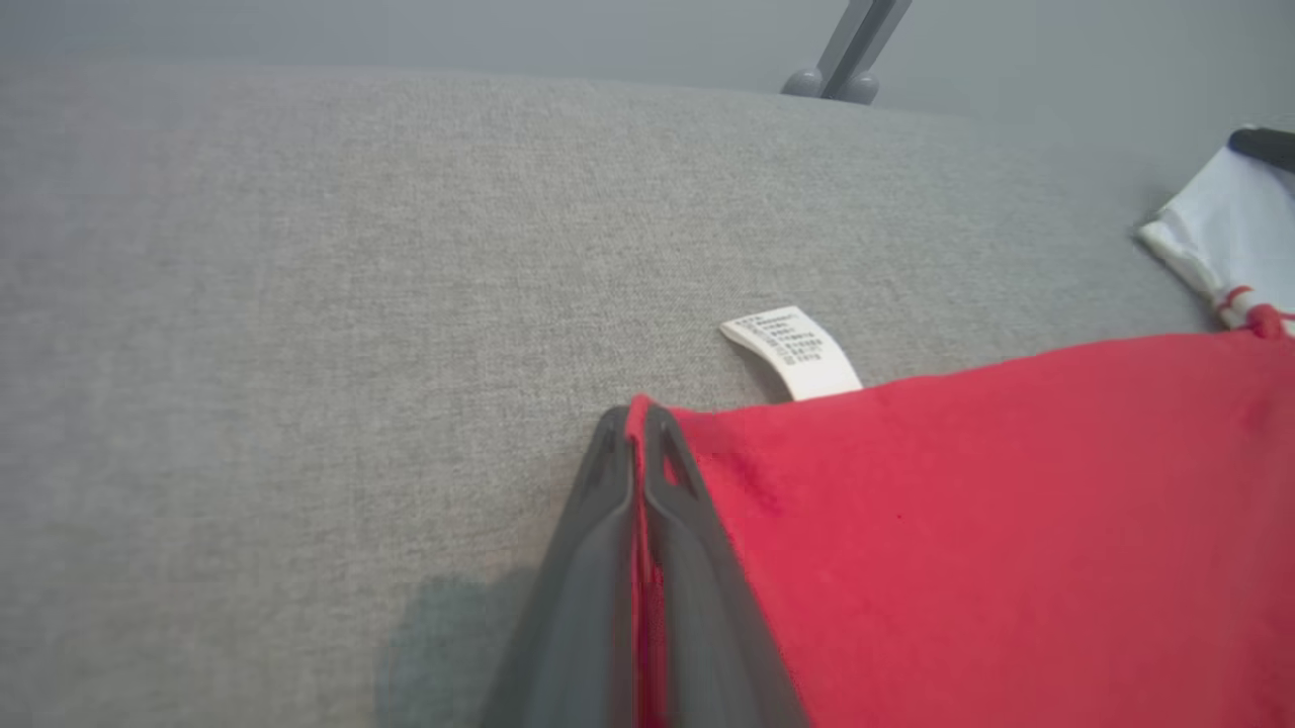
1. What's the camera's distance to the white label @ 794,351? Roughly is fine.
13 centimeters.
2. longest dimension the white label @ 794,351
Roughly is fine.
3 centimeters.
